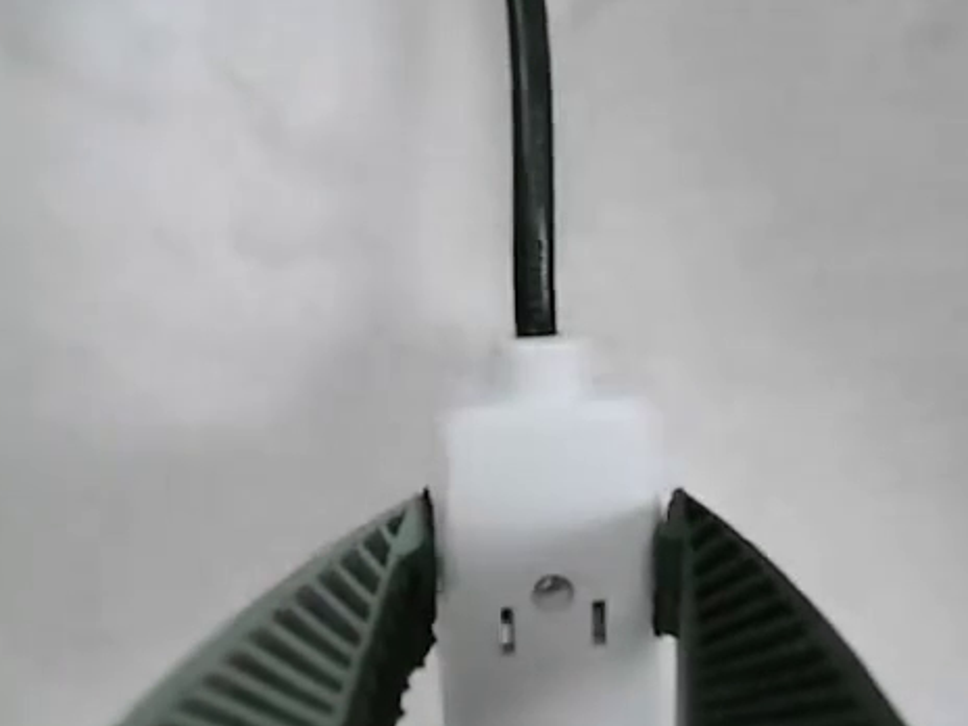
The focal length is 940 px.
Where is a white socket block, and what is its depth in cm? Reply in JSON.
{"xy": [549, 493], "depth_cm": 11.8}
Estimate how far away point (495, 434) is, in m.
0.12
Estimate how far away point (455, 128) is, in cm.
15.1
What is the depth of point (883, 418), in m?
0.17
